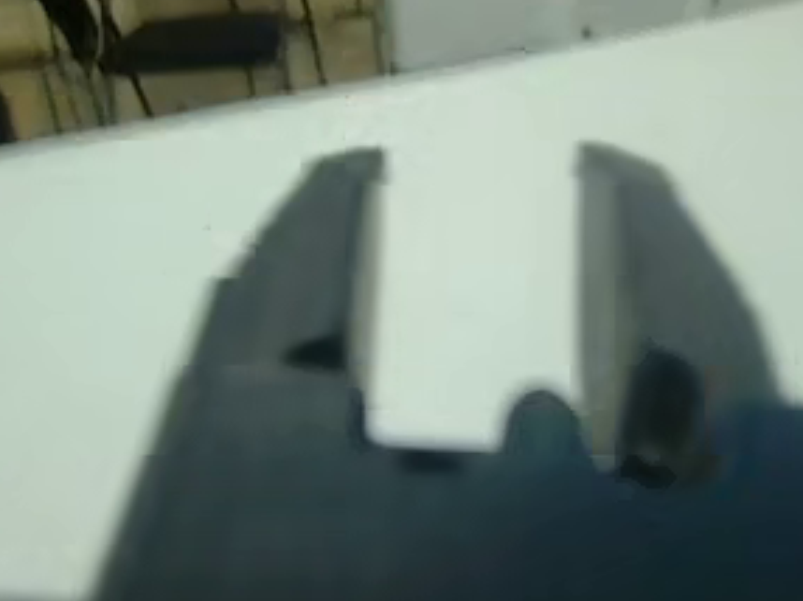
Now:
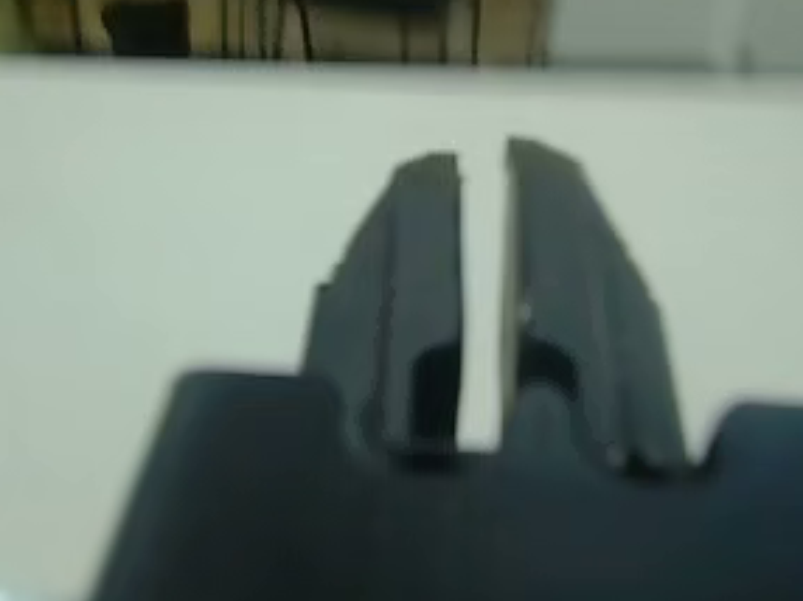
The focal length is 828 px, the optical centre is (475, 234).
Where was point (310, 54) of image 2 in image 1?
[150, 115]
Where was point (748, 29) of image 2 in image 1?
[581, 2]
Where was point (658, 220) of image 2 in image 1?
[481, 196]
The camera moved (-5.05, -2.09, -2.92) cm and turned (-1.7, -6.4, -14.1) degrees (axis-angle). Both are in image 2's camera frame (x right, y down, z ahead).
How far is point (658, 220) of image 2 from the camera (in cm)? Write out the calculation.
In image 1: (481, 196)
Lens distortion: small
With the camera's turn undone = (481, 196) rotated by (1.7, 6.4, 14.1) degrees = (585, 185)
Parallax in x = 585 - 658 = -73 px
Pixels from centre = 585 - 475 = 110 px
Depth = (focal length * move right - pixels from centre * move ahead) / parallax = (828 * (-5.05) - 110 * (-2.92)) / (-73) = (-4181.4 - (-321.2)) / (-73) = -3860.2 / (-73) = 52.9 cm
